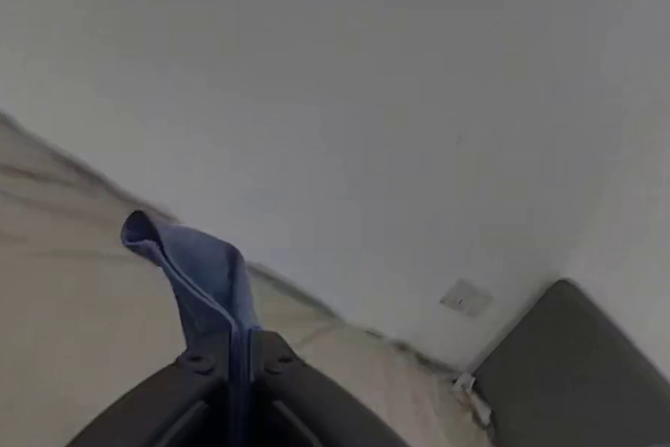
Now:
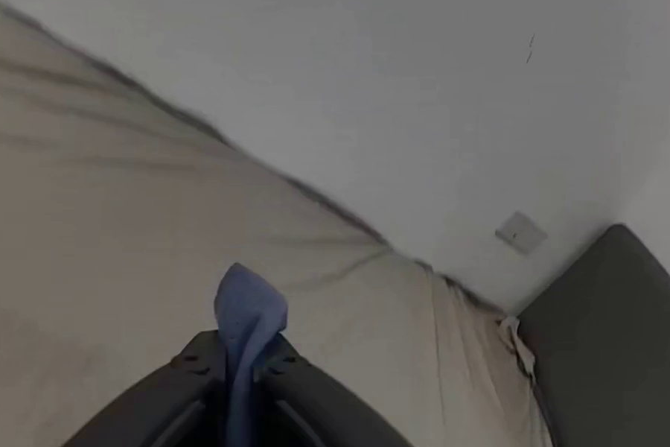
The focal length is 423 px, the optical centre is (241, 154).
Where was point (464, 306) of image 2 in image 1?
[416, 368]
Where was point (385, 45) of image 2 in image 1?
[326, 140]
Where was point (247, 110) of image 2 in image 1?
[203, 202]
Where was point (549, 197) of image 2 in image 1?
[491, 262]
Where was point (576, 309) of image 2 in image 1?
[526, 362]
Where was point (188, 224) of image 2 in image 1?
[152, 309]
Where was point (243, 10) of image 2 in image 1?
[197, 112]
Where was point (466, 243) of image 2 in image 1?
[414, 310]
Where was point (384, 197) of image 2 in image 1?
[333, 275]
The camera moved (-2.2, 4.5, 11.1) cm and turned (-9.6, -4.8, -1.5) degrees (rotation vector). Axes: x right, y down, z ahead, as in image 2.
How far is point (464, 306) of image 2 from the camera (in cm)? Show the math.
Match in image 1: (416, 368)
Lens distortion: too large to triangulate
Depth: about 108.9 cm
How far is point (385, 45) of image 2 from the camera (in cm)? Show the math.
Match in image 1: (326, 140)
Lens distortion: too large to triangulate
Depth: about 92.9 cm
